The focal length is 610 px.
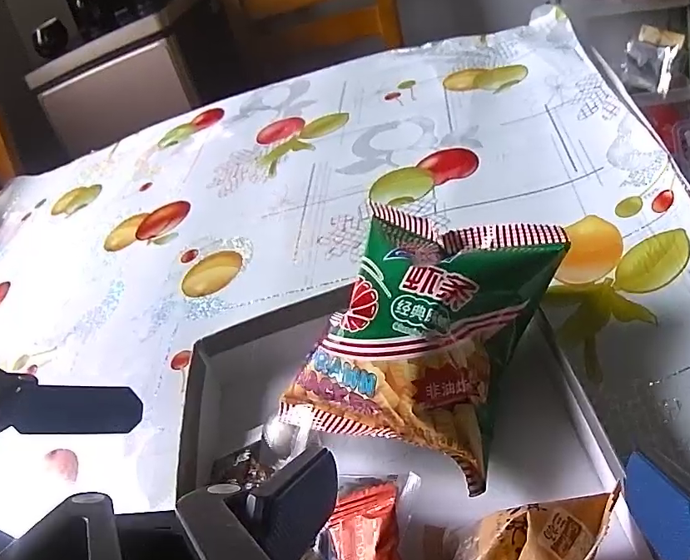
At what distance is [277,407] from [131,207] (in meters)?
0.377

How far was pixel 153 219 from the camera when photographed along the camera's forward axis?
1.934 ft

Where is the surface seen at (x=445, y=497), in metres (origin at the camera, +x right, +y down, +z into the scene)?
(0.043, 0.097, 0.263)

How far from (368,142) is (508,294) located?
320mm

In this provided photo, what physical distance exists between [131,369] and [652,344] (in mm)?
341

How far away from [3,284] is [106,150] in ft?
0.875

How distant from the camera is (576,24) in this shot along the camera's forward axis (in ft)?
4.218

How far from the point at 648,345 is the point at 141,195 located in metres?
0.532

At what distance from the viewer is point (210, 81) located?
1.392 m

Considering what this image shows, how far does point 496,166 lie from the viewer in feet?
1.506

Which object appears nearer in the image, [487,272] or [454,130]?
[487,272]

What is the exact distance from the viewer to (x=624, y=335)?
293mm

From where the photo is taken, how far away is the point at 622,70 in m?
1.362

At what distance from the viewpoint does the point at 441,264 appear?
27.0 cm

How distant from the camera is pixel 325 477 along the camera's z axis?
122 mm

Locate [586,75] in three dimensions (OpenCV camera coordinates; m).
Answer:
(0.205, -0.184, 0.495)

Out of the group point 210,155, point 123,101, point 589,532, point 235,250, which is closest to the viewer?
point 589,532

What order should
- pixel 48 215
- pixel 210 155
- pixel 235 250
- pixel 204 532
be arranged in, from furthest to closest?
pixel 48 215
pixel 210 155
pixel 235 250
pixel 204 532

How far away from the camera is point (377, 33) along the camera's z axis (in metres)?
1.398

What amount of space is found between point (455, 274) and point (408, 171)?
246 millimetres

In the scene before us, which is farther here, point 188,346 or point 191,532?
point 188,346

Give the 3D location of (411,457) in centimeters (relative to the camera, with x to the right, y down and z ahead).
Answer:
(3.0, 8.4, 28.6)
